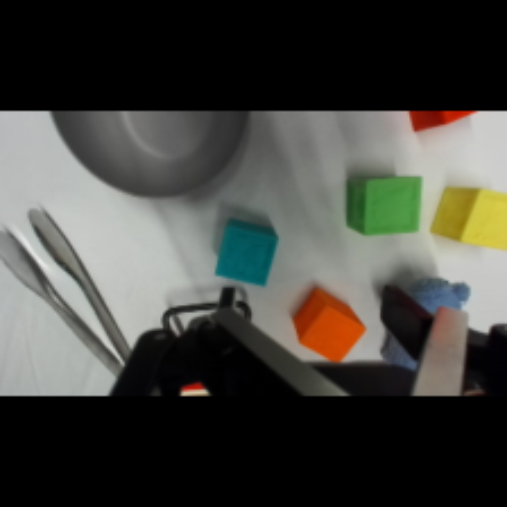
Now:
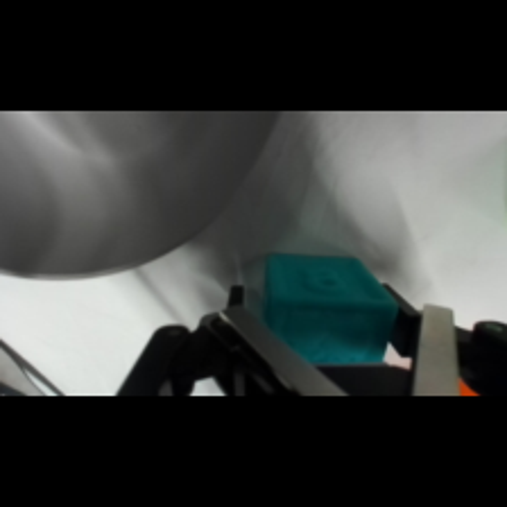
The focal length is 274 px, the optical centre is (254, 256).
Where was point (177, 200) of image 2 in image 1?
[192, 178]
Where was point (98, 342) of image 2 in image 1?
[126, 254]
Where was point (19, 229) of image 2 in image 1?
[121, 177]
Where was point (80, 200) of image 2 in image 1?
[145, 172]
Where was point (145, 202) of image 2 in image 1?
[176, 178]
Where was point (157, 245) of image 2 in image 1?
[182, 192]
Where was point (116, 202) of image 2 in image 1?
[161, 176]
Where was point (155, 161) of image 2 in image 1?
[182, 162]
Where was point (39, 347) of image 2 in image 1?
[90, 251]
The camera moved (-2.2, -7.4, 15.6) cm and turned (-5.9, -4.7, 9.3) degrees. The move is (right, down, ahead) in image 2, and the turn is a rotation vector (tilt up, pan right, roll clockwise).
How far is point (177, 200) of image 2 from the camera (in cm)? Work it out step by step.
Match in image 1: (192, 178)
Lens distortion: small
With the camera's turn undone = (192, 178) rotated by (5.9, 4.7, -9.3) degrees = (199, 158)
Disparity in y = 158 - 200 = -42 px
Pixels from centre = 158 - 256 = -98 px
Depth = (focal length × move down - pixels from centre × move ahead) / disparity = (274 × (-7.4) - (-98) × 15.6) / (-42) = (-2027.6 - (-1528.8)) / (-42) = -498.8 / (-42) = 11.9 cm
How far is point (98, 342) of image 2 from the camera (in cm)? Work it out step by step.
Match in image 1: (126, 254)
Lens distortion: small
With the camera's turn undone = (126, 254) rotated by (5.9, 4.7, -9.3) degrees = (151, 245)
Disparity in y = 245 - 342 = -97 px
Pixels from centre = 245 - 256 = -11 px
Depth = (focal length × move down - pixels from centre × move ahead) / disparity = (274 × (-7.4) - (-11) × 15.6) / (-97) = (-2027.6 - (-171.6)) / (-97) = -1856 / (-97) = 19.1 cm
